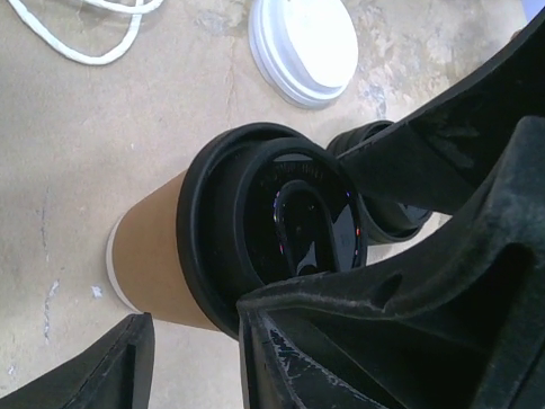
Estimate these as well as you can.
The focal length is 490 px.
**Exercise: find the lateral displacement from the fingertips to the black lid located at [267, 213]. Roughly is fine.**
Best guess: 2 cm to the right.

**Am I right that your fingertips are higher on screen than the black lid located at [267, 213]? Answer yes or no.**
No.

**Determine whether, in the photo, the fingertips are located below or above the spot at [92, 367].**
In the photo, the fingertips are above the spot at [92, 367].

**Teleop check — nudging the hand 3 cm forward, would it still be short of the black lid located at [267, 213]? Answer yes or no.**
yes

